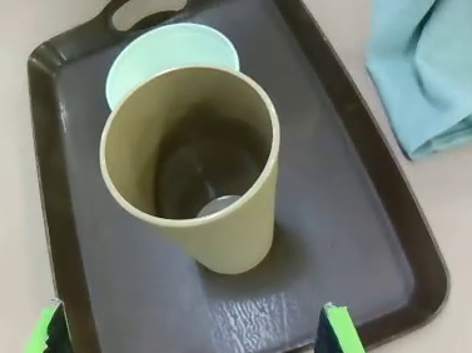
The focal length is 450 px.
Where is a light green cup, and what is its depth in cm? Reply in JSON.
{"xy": [163, 49], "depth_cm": 38.9}
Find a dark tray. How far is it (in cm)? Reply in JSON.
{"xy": [160, 327], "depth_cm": 34.0}
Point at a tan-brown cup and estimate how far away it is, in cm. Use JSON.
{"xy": [190, 139], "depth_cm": 29.1}
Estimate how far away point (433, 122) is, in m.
0.327
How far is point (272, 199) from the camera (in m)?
0.245
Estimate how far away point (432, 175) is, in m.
0.334
